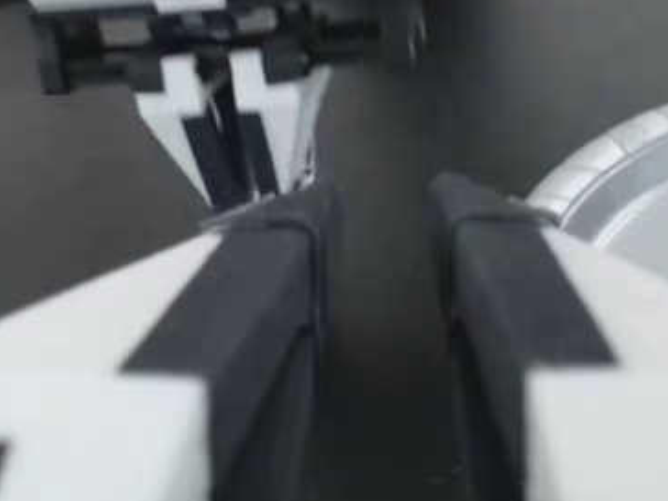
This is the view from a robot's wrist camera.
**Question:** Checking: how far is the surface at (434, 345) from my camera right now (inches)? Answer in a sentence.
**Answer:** The depth of the surface at (434, 345) is 17.4 in.

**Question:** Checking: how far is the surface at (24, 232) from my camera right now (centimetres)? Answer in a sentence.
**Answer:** The distance between the lens and the surface at (24, 232) is 55.6 cm.

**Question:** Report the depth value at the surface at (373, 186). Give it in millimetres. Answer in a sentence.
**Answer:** From the viewpoint of this photo, the surface at (373, 186) is 520 mm away.

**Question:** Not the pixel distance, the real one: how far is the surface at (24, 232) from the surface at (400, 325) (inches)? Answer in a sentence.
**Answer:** The actual distance between the surface at (24, 232) and the surface at (400, 325) is close to 8.0 in.

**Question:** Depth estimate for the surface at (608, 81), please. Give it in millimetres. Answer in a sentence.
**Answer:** From the lens, the surface at (608, 81) is about 538 mm away.

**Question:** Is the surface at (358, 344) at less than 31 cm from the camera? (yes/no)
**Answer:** no

